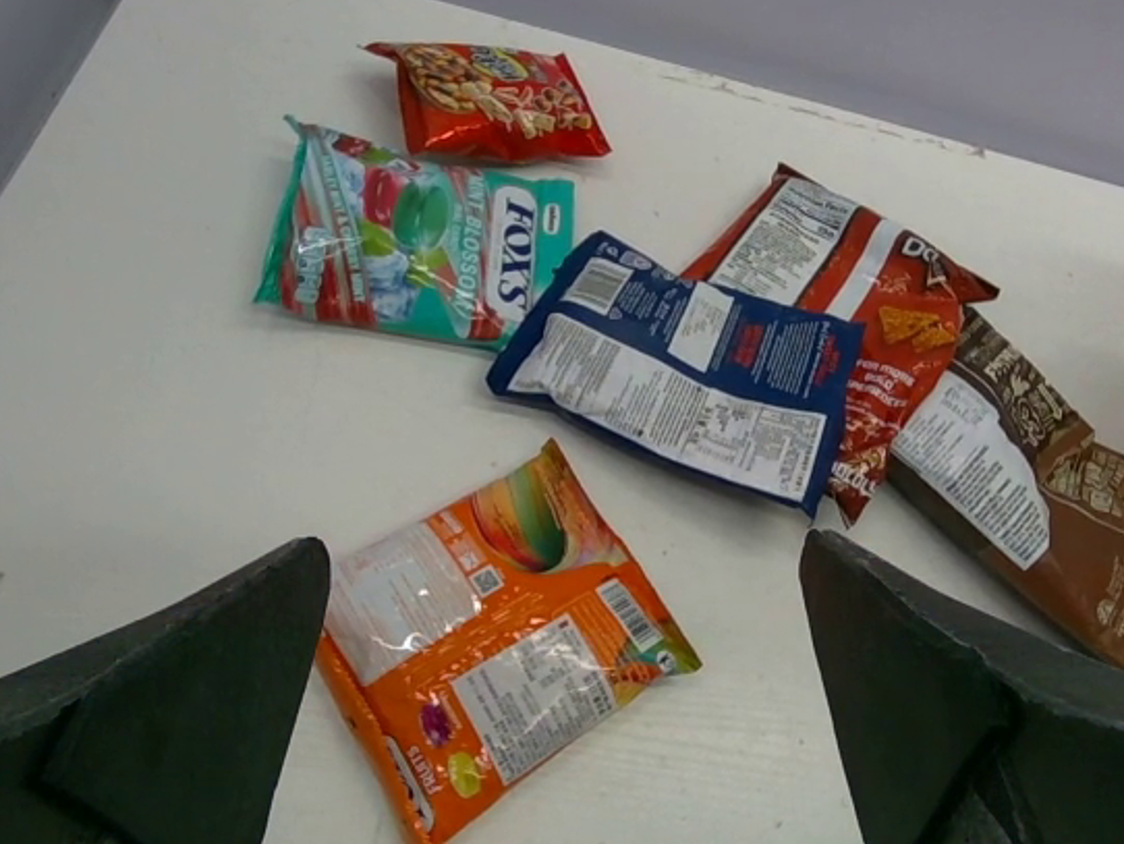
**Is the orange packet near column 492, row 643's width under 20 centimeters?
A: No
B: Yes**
B

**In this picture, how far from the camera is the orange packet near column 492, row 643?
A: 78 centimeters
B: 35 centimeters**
B

